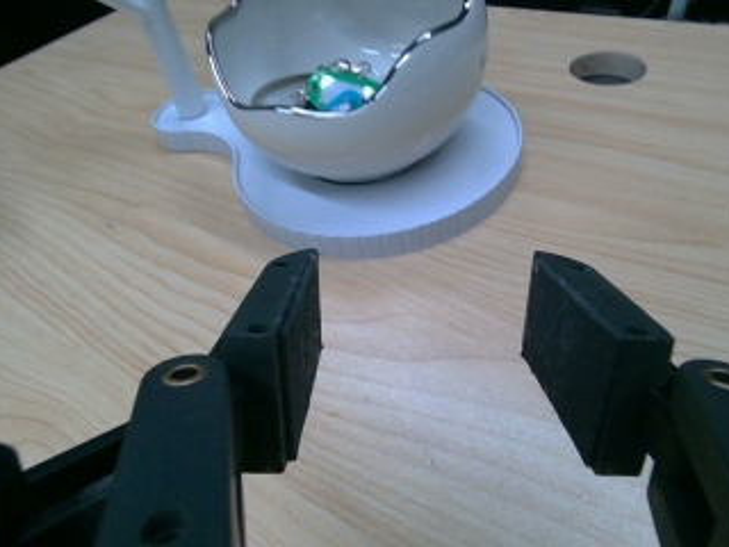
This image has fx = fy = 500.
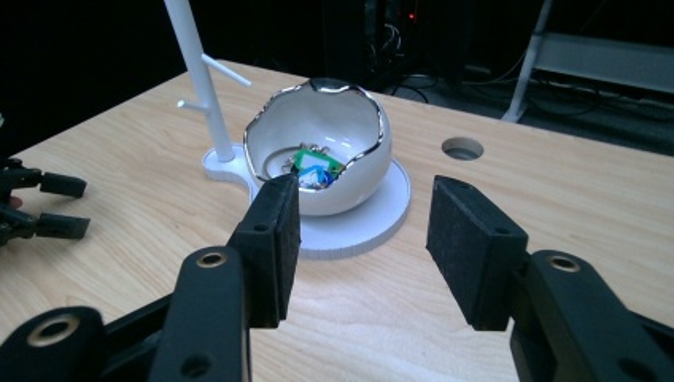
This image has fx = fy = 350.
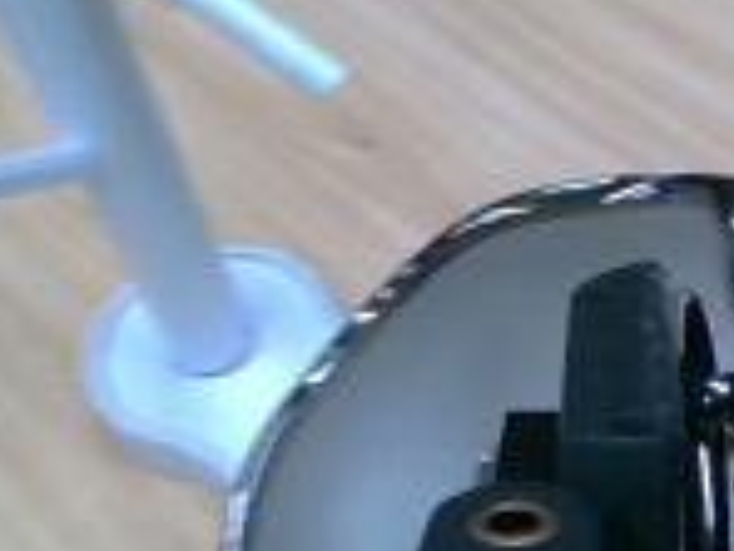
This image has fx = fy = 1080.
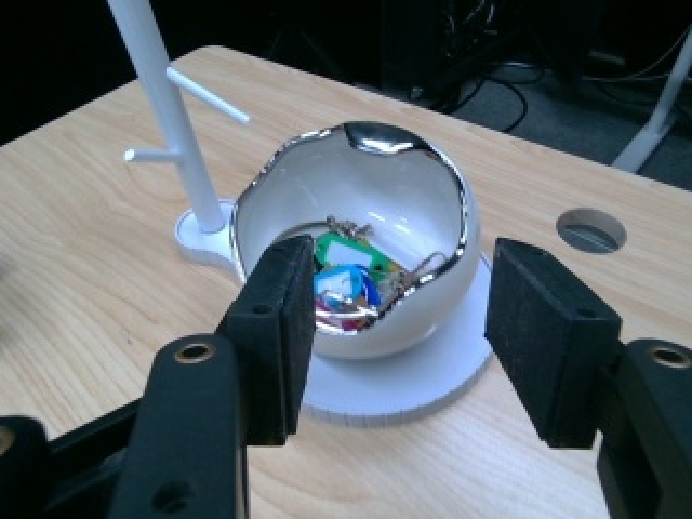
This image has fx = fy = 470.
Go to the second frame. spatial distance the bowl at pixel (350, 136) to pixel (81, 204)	32.5cm
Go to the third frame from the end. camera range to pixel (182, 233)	35.4cm
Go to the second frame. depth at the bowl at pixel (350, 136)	36.7cm
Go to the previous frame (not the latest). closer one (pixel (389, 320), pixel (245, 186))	pixel (389, 320)
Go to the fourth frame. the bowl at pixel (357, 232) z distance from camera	30.2cm
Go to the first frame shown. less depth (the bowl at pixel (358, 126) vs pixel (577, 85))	the bowl at pixel (358, 126)
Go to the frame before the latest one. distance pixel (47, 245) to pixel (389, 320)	17.9cm
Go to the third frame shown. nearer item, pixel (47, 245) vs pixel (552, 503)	pixel (552, 503)
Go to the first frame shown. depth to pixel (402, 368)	20.1cm
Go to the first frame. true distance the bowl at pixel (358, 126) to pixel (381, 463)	13.4cm
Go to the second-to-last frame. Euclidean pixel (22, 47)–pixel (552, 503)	15.2cm
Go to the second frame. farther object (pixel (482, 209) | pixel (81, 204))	pixel (81, 204)
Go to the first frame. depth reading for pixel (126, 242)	28.6cm
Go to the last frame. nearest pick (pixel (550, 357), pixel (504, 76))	pixel (550, 357)
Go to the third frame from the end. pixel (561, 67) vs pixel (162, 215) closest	pixel (162, 215)
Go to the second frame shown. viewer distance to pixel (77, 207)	40.0cm
